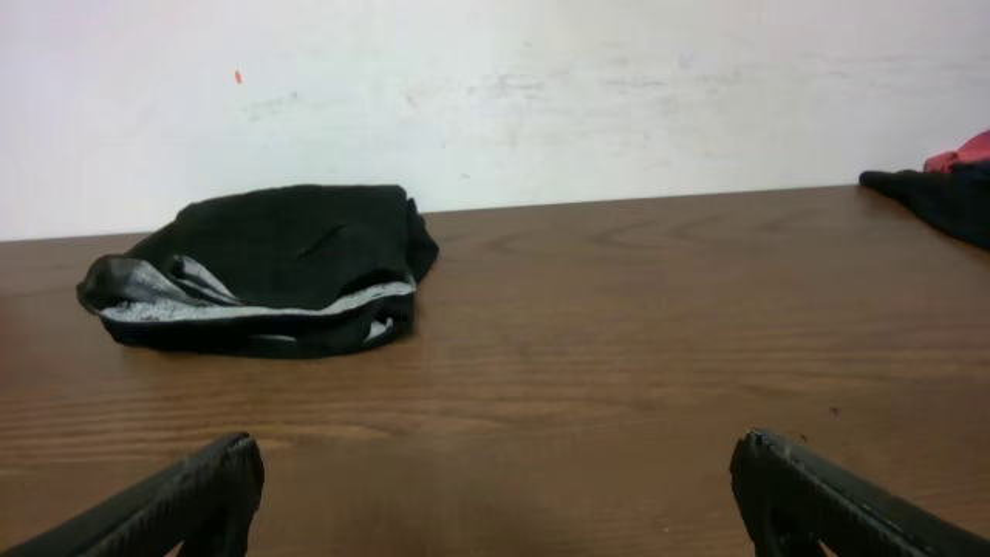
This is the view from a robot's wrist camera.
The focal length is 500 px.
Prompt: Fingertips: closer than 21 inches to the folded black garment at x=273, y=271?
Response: yes

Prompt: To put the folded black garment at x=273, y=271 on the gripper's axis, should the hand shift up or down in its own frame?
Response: down

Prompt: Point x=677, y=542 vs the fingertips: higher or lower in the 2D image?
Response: lower

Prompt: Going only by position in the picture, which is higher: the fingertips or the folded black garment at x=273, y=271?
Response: the folded black garment at x=273, y=271

